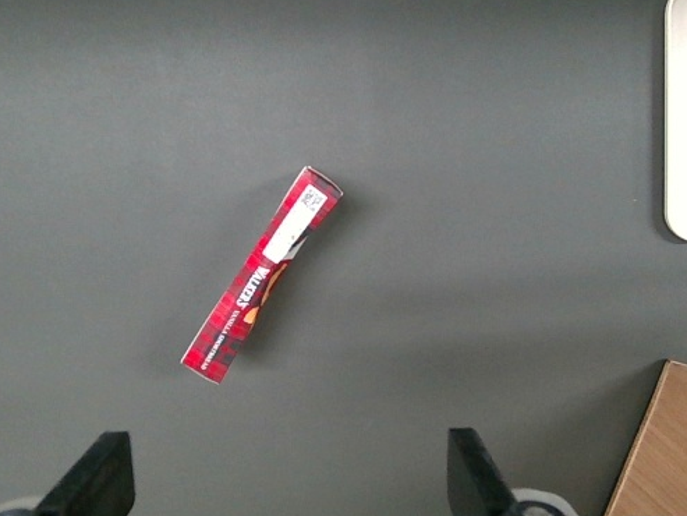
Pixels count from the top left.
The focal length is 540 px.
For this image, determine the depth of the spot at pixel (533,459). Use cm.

approx. 61.3 cm

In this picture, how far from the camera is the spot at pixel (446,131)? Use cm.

approx. 54.8 cm

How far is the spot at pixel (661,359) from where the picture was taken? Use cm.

approx. 59.7 cm

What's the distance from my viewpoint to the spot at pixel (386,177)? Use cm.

approx. 55.2 cm

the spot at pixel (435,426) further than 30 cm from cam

yes

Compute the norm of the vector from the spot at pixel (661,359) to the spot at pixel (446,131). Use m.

approx. 0.343 m

